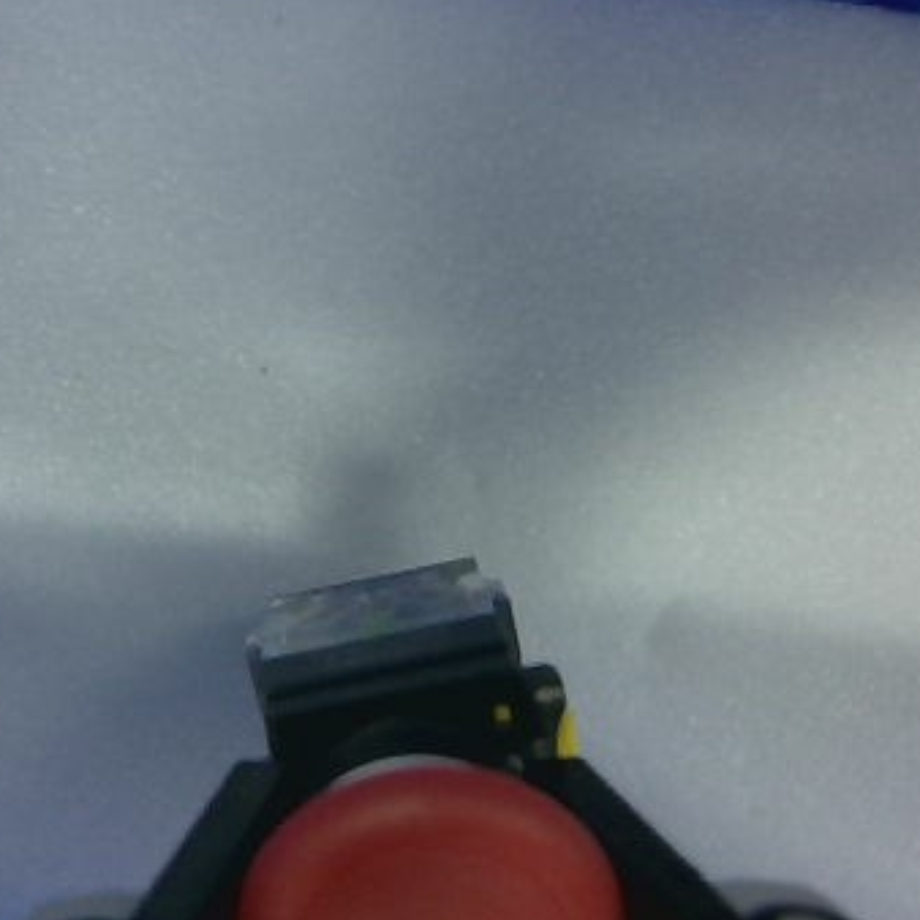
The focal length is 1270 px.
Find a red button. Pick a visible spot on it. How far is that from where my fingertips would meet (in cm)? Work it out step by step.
Where the fingertips would meet: pixel (406, 823), depth ≈ 16.0 cm
Red button: pixel (425, 891), depth ≈ 11.8 cm
Ahead = object depth - fingertip depth = 11.8 - 16.0 = -4.2 cm
Right of the fingertips ≈ -0.1 cm
Down from the fingertips ≈ -0.9 cm
Straight-line distance = √(ahead² + right² + down²) = √((-4.2)² + (-0.1)² + (-0.9)²) = 4.3 cm
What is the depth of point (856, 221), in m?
0.20
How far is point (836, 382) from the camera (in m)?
0.20
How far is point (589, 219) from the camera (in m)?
0.20
